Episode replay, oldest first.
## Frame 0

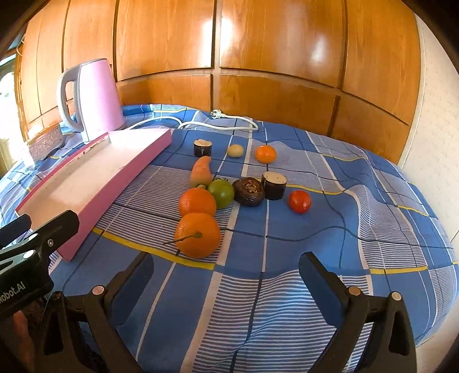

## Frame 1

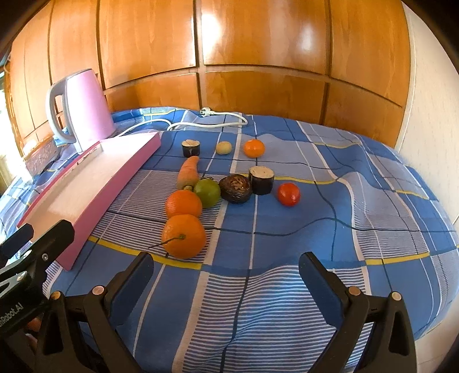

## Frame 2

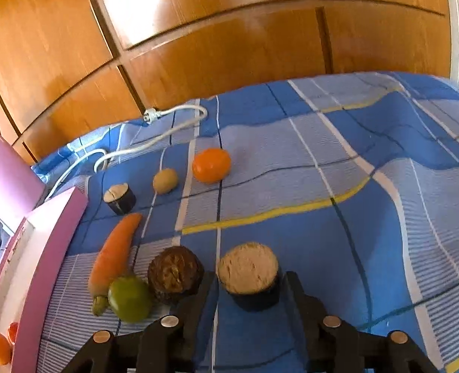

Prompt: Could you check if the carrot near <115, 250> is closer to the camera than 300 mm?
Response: yes

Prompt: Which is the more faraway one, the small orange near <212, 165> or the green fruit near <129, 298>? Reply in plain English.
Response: Comparing the green fruit near <129, 298> and the small orange near <212, 165>, the more distant object is the small orange.

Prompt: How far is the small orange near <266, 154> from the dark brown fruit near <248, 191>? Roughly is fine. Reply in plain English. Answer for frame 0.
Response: The distance from the small orange near <266, 154> to the dark brown fruit near <248, 191> is 119 mm.

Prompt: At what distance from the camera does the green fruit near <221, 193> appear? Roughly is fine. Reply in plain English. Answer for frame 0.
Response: Relative to the camera, the green fruit near <221, 193> sits at a depth of 195 mm.

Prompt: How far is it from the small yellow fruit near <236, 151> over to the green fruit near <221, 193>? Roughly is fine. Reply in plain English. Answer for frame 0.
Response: Measured in 3D, the distance from the small yellow fruit near <236, 151> to the green fruit near <221, 193> is 138 mm.

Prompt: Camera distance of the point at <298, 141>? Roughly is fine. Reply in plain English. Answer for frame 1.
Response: The point at <298, 141> appears at a camera distance of 356 mm.

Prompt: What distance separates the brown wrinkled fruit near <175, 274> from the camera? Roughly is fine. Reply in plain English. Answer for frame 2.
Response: Seen from the camera, the brown wrinkled fruit near <175, 274> lies at a depth of 135 mm.

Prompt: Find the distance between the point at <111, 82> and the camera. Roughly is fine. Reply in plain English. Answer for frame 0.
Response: Relative to the camera, the point at <111, 82> sits at a depth of 319 mm.

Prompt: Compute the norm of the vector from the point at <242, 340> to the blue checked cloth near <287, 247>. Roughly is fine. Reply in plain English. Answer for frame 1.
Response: Measured in 3D, the distance from the point at <242, 340> to the blue checked cloth near <287, 247> is 95 mm.

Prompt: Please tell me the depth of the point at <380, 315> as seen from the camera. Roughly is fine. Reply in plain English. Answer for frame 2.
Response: The point at <380, 315> appears at a camera distance of 88 mm.

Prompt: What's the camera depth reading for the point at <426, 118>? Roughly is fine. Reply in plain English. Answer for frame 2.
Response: From the lens, the point at <426, 118> is about 212 mm away.

